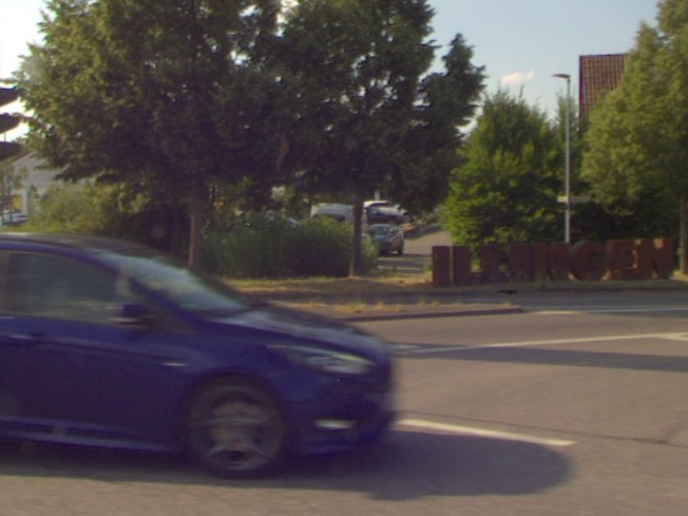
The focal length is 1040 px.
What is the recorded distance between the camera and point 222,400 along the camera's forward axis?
629cm

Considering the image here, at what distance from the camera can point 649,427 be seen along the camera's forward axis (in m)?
8.14

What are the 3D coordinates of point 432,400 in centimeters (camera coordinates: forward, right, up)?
(947, 77, -123)

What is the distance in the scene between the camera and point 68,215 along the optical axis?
33704 mm

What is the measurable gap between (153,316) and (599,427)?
367cm

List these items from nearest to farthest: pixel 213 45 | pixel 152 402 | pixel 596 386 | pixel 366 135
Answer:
pixel 152 402 < pixel 596 386 < pixel 366 135 < pixel 213 45

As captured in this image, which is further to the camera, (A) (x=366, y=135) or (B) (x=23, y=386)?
(A) (x=366, y=135)

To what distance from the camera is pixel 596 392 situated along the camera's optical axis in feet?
33.1

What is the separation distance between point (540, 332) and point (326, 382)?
10132 mm

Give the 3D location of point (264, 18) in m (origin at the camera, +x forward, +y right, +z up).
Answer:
(24.90, -1.96, 5.58)

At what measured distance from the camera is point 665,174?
2868 cm

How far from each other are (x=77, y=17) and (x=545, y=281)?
506 inches

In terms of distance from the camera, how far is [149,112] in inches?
896

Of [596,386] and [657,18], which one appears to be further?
[657,18]

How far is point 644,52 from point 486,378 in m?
21.5

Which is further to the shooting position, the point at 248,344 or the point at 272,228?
the point at 272,228

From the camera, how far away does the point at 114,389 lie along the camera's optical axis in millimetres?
6438

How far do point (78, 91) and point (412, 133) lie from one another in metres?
8.54

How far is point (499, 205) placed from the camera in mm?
36305

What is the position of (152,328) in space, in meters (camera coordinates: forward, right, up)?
(6.32, -1.18, -0.42)

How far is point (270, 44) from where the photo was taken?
25.3 m

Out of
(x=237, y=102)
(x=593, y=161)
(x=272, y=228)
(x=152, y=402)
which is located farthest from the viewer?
(x=272, y=228)

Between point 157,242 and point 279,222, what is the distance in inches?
156
